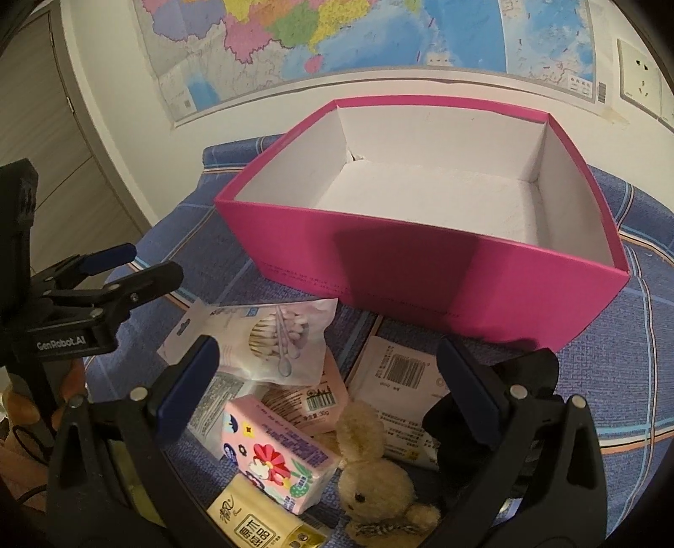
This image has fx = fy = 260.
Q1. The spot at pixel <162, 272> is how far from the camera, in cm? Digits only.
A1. 13.3

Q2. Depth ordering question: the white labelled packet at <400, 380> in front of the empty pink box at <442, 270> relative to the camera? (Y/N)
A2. N

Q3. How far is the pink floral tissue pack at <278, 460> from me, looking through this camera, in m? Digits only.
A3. 0.112

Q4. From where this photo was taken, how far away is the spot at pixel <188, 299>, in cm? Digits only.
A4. 28.4

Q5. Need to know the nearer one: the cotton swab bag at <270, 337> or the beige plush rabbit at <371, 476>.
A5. beige plush rabbit

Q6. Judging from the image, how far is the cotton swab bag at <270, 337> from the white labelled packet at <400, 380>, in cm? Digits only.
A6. 10.5

